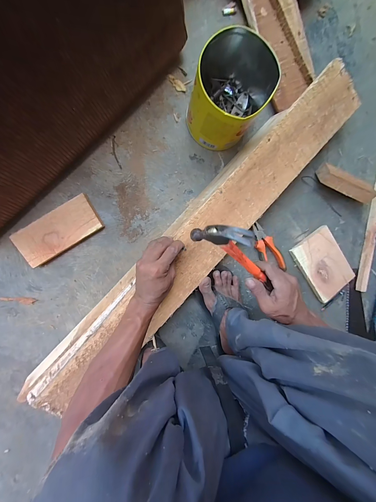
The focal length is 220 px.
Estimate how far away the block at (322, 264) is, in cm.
59.8
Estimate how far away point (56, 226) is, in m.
0.482
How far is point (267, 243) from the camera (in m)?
0.554
